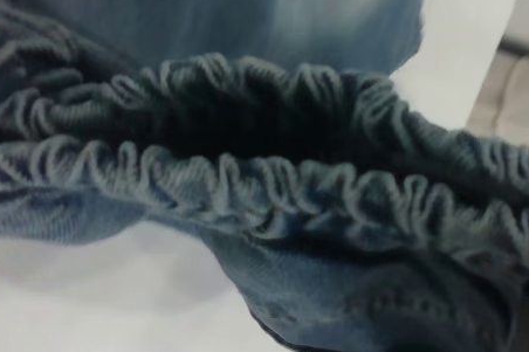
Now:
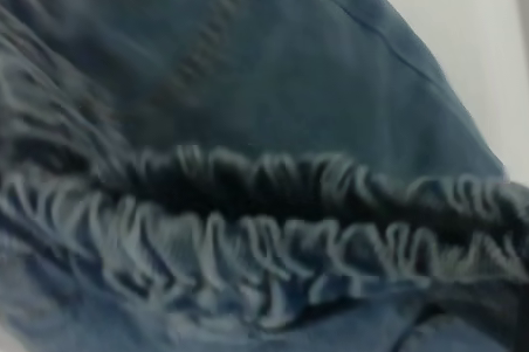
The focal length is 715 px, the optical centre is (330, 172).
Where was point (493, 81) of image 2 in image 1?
out of view
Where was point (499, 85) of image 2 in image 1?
out of view
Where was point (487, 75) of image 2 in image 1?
out of view
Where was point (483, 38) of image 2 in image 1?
out of view
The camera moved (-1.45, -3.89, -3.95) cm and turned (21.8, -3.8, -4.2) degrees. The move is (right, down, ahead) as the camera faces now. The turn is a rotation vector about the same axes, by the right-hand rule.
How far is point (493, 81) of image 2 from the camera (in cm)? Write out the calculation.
In image 1: out of view, so can't triangulate
Estimated depth ≈ 52.3 cm
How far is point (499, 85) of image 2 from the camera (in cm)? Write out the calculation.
In image 1: out of view, so can't triangulate
Estimated depth ≈ 53.5 cm
